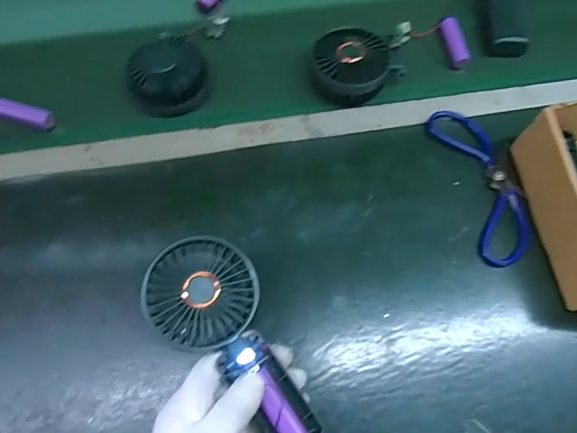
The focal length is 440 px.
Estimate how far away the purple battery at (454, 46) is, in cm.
52.2
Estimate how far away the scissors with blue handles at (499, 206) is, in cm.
43.8
